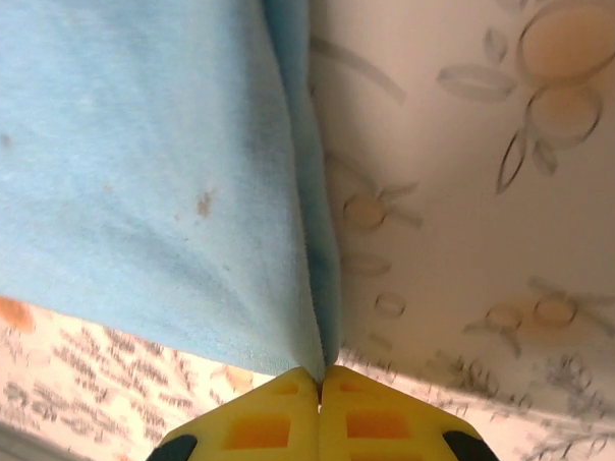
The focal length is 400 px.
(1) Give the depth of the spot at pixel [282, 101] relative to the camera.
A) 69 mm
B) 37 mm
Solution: A
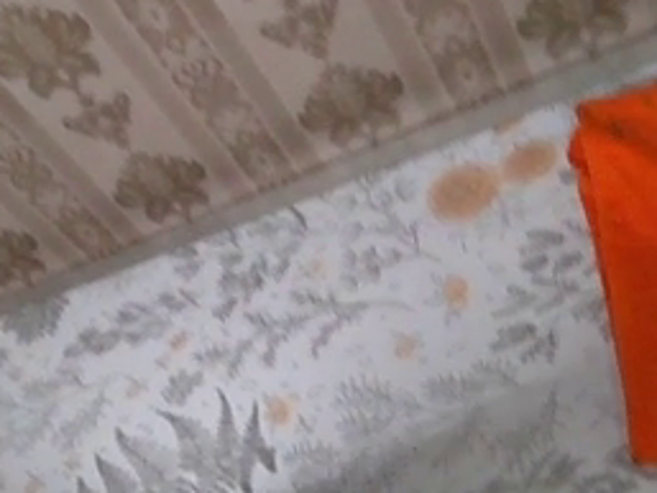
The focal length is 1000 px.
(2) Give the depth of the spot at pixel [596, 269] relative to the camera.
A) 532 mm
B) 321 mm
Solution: A
